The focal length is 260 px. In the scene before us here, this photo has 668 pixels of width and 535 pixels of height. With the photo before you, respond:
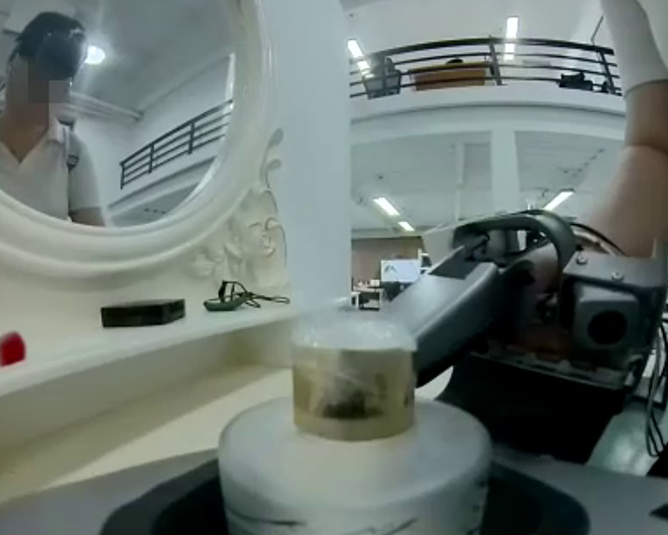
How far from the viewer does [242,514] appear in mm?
54

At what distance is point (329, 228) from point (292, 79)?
15.75 inches

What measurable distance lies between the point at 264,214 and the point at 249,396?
31.4 centimetres

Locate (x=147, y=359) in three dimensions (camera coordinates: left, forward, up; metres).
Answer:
(0.203, 0.241, -0.092)

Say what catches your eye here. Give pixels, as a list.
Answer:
- ornate round mirror [74, 91]
- clear yellowish cap [355, 380]

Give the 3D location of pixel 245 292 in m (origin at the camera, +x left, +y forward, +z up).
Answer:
(0.125, 0.364, -0.034)

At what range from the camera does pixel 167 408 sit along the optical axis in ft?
0.707

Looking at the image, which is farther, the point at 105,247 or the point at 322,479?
the point at 105,247

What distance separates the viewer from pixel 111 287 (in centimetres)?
22.5

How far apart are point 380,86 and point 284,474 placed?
3995 millimetres

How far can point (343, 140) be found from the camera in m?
0.933

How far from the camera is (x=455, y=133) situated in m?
2.593

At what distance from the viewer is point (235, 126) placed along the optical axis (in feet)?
1.432

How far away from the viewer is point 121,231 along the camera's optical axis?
0.230 metres

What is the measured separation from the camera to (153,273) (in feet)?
0.884

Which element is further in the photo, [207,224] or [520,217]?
[207,224]

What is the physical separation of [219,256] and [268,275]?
11.1 centimetres
